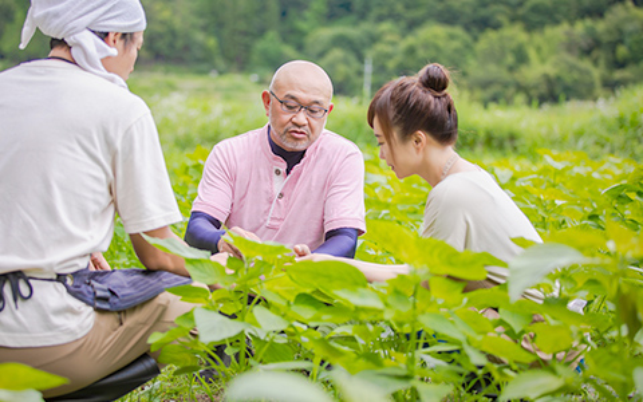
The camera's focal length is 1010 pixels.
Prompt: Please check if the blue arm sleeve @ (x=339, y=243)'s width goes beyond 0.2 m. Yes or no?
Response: no

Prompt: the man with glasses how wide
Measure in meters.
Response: 0.50 m

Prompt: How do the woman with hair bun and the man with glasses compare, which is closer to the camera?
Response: the woman with hair bun

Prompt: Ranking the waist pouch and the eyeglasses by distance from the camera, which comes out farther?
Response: the eyeglasses

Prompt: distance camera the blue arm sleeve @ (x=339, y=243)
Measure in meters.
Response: 2.89 m

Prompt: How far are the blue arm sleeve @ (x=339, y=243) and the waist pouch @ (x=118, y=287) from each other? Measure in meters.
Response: 0.76 m

